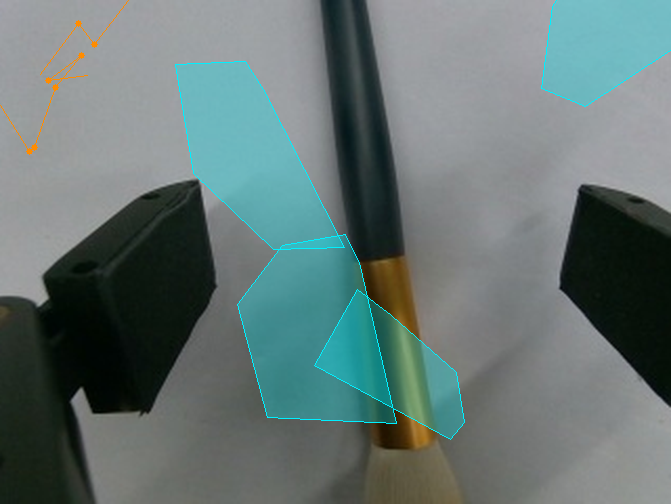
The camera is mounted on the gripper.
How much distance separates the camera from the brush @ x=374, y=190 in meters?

0.105m

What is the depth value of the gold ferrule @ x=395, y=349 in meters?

0.103m

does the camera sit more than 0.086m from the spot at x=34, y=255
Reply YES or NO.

YES

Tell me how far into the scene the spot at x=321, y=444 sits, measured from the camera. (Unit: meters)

0.120m

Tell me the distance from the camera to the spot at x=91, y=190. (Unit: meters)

0.111m

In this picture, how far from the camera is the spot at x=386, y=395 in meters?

0.108m

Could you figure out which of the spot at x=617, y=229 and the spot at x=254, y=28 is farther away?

the spot at x=254, y=28

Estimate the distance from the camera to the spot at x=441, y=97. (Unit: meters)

0.110m

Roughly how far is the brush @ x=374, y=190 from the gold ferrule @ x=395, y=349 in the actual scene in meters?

0.037m

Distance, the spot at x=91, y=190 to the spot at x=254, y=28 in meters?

0.055m

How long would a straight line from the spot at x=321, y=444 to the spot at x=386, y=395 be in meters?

0.025m

